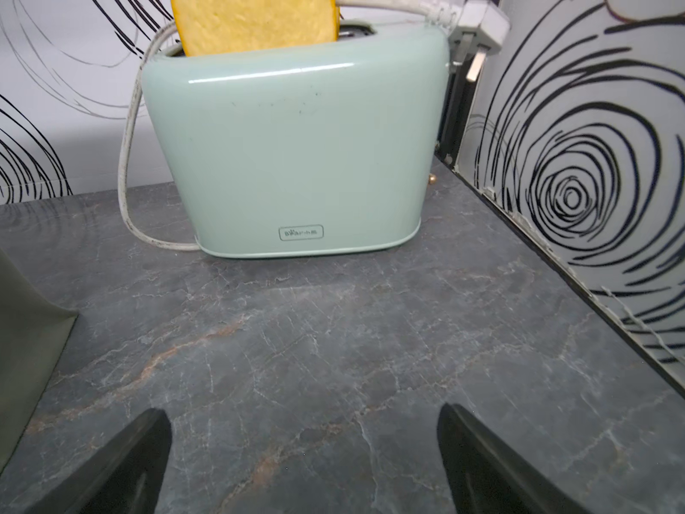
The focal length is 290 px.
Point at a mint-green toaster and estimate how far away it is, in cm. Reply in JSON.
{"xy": [296, 134], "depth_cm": 20.1}
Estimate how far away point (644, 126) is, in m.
0.226
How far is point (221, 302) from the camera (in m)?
0.258
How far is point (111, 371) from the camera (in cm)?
21.9
